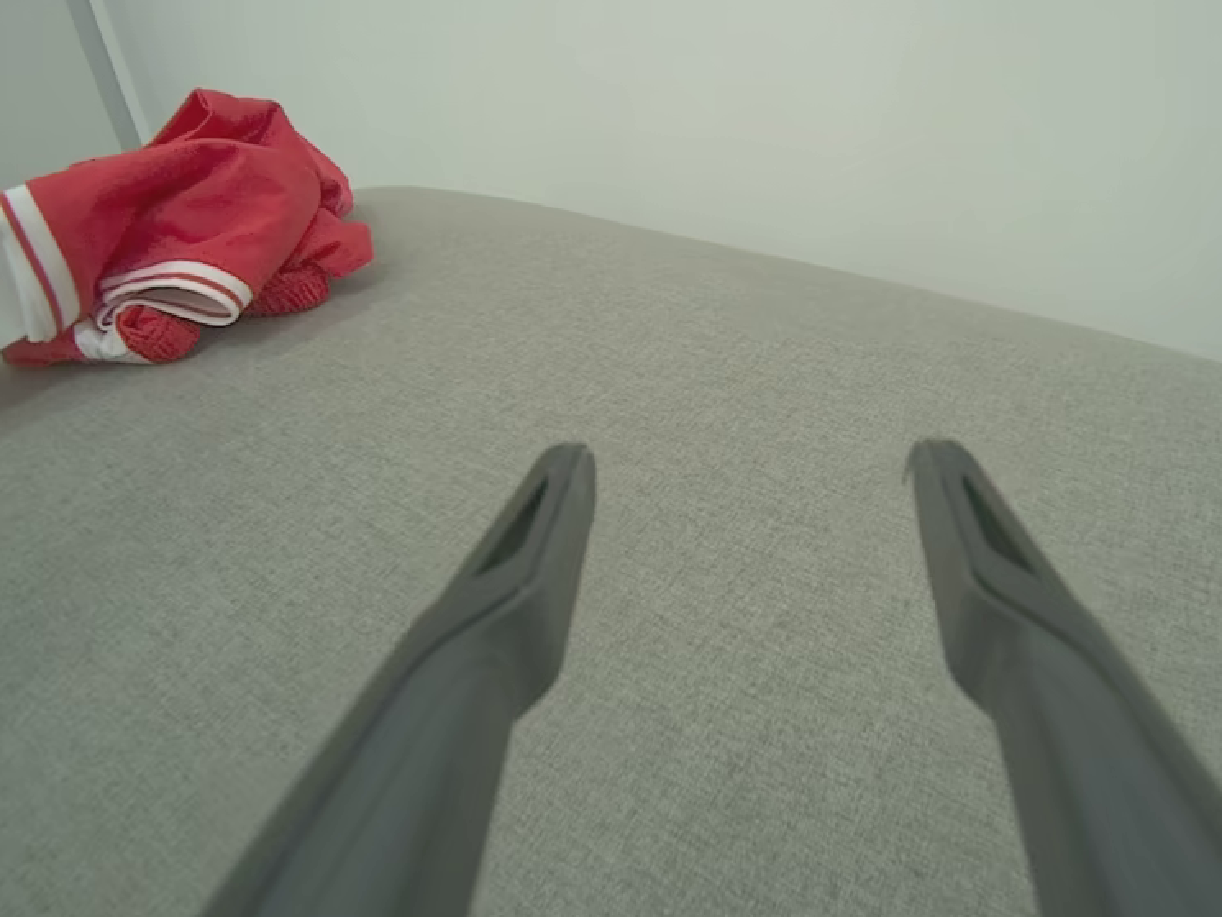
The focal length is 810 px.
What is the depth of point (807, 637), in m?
0.231
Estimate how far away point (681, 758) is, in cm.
20.3
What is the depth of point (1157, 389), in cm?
35.3
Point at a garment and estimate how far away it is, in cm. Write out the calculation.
Location: (189, 233)
Edge pixels: (61, 171), (133, 362)
Size in pixels = sqrt((133 - 61)^2 + (362 - 171)^2) = 204 px
Actual size: about 8.5 cm
Distance = focal length * actual size / size in pixels = 810 * 8.5 / 204 = 33.8 cm
